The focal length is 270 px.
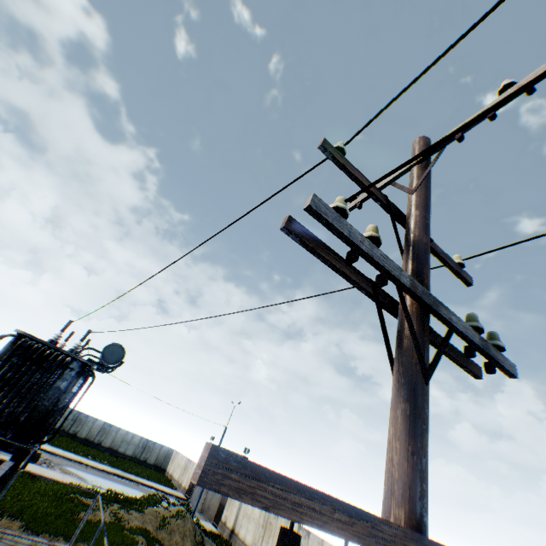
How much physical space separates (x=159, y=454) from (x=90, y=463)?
54.4 ft

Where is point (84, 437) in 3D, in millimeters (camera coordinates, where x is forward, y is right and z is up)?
(39844, -27579, -23969)

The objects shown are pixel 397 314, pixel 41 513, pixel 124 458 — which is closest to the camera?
pixel 397 314

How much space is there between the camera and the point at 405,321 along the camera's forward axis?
78.0 inches

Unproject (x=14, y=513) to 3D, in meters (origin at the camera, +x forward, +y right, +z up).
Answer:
(13.05, -12.33, -11.48)

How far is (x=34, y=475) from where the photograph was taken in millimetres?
19844

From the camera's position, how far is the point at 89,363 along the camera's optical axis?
9.95 m

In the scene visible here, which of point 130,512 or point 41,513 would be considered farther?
point 130,512

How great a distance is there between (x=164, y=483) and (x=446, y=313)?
150 ft

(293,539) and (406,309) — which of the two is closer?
(293,539)

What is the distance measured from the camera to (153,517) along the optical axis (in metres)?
18.7

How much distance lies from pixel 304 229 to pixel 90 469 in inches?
1518

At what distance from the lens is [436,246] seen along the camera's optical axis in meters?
2.96

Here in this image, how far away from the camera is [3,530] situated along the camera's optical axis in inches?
451

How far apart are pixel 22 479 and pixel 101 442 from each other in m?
27.5

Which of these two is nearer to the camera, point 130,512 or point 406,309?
point 406,309

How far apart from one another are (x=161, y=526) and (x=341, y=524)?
80.8 ft

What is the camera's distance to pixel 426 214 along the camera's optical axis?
261 cm

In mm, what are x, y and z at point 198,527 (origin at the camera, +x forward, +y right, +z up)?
(20234, -5533, -18875)

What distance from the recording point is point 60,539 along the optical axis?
516 inches

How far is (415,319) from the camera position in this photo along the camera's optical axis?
1953 millimetres

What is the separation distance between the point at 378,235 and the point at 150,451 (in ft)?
178

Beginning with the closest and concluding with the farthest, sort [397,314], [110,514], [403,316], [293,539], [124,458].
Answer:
[293,539] → [403,316] → [397,314] → [110,514] → [124,458]
